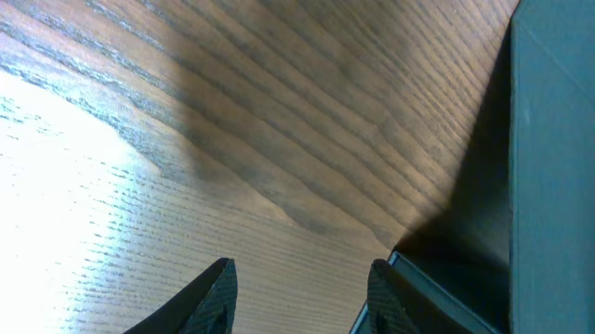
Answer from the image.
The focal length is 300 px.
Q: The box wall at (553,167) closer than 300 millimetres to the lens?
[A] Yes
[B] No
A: [A]
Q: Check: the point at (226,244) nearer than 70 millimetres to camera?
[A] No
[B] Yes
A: [A]
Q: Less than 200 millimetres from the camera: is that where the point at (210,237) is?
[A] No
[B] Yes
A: [B]
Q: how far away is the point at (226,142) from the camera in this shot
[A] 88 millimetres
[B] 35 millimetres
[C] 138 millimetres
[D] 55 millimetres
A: [C]
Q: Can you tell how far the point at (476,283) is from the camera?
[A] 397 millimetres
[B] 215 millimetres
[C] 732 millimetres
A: [B]
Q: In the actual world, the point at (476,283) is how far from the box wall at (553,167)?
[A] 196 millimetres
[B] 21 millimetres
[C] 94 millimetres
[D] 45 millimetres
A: [C]
